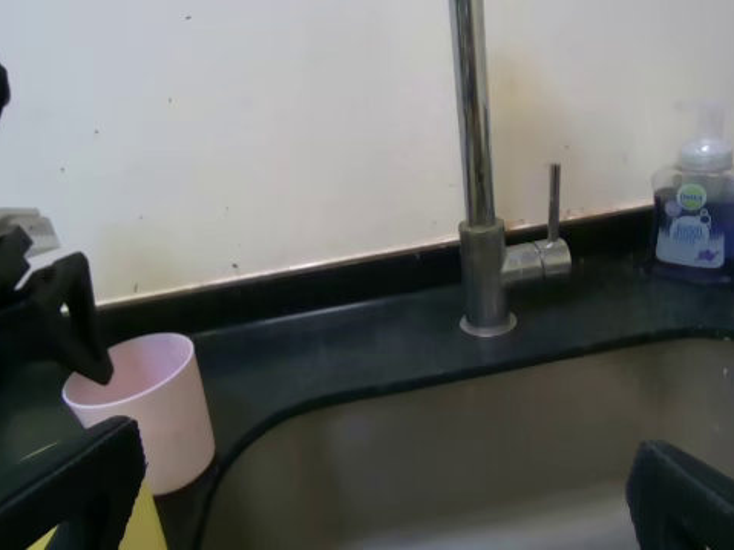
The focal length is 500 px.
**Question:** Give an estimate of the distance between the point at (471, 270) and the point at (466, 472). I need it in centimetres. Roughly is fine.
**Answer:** 17 cm

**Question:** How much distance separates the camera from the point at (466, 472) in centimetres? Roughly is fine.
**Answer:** 40 cm

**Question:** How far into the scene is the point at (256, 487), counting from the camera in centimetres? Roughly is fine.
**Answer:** 36 cm

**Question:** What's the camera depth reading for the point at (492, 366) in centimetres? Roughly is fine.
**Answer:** 40 cm

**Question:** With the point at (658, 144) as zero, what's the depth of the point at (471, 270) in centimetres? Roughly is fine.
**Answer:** -8 cm

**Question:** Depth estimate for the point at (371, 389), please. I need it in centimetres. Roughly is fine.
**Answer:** 40 cm

